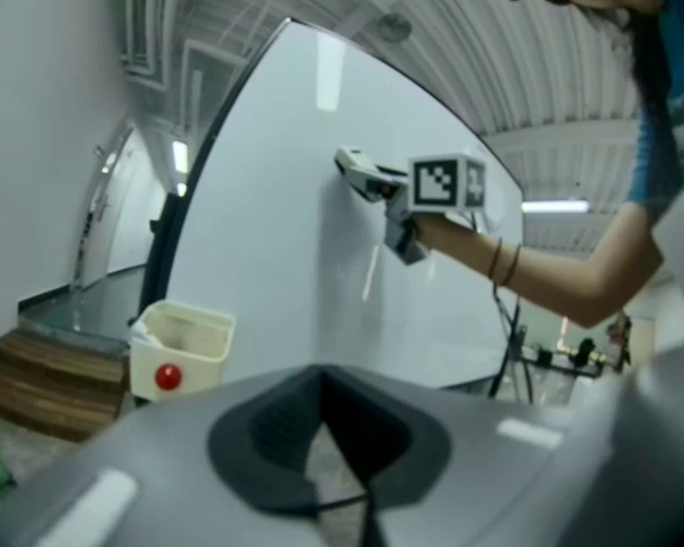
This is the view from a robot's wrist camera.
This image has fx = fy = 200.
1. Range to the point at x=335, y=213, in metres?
Approx. 0.364 m.
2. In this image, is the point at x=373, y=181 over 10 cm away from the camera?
Yes.
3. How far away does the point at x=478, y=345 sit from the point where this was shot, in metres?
Approx. 0.620 m.
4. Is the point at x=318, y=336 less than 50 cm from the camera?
Yes.
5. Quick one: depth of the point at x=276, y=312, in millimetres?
Approx. 326 mm.
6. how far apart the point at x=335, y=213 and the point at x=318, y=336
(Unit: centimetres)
Approx. 23.2 cm.
